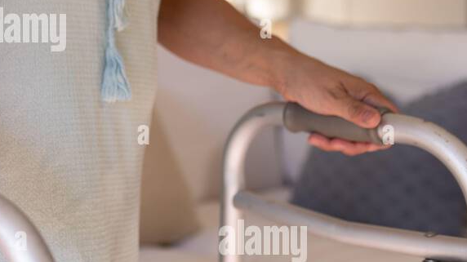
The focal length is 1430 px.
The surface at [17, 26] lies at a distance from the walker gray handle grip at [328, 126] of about 0.36 meters.
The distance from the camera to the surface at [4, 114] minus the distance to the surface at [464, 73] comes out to -1.44 meters.
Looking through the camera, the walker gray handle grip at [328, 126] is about 1.46 meters away.
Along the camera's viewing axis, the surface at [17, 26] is 1.32 meters out.
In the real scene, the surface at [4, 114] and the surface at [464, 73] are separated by 1.68 meters, point to point.
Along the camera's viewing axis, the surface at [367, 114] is 1.42 meters out.
